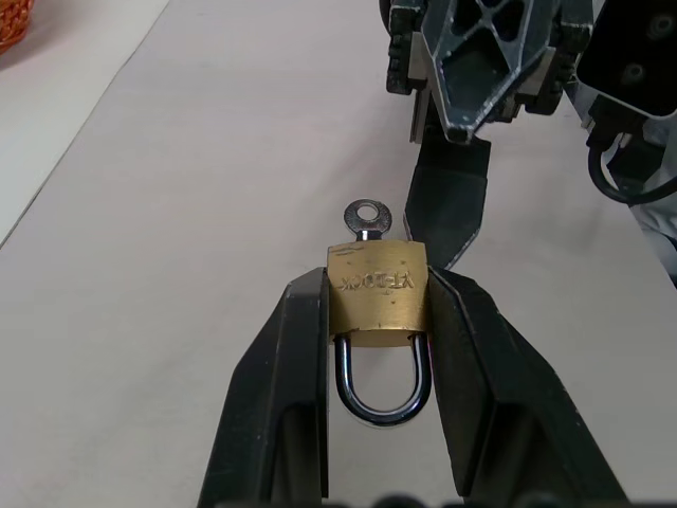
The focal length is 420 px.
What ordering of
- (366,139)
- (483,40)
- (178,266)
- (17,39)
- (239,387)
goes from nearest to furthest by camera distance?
(239,387) < (483,40) < (178,266) < (366,139) < (17,39)

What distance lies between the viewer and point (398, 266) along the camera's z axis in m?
0.089

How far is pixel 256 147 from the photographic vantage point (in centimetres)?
28.4

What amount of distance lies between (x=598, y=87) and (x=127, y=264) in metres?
0.231

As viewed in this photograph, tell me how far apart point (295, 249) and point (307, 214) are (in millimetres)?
27

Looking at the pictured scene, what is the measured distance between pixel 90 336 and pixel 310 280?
6.28 inches

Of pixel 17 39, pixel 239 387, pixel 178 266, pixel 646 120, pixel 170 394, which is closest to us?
pixel 239 387

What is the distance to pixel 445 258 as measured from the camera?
13.1 centimetres

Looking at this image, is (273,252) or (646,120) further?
(273,252)

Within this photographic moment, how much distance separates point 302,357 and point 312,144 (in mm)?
239

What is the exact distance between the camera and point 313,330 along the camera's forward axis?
0.235 ft

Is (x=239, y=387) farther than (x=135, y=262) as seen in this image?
No

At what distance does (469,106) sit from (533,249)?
174 millimetres

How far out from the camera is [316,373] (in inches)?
2.48

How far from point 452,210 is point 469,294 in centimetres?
6.4

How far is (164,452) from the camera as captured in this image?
16.6cm

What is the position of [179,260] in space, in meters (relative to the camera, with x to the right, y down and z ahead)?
(-0.087, 0.003, 0.226)

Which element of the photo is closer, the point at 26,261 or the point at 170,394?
the point at 170,394

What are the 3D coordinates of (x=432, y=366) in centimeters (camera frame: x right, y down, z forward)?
(2.0, 2.4, 9.0)

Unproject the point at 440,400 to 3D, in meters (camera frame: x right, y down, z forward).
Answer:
(0.020, 0.029, 0.083)

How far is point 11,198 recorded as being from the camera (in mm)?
257

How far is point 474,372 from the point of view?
6.3 cm

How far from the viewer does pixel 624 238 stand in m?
0.237
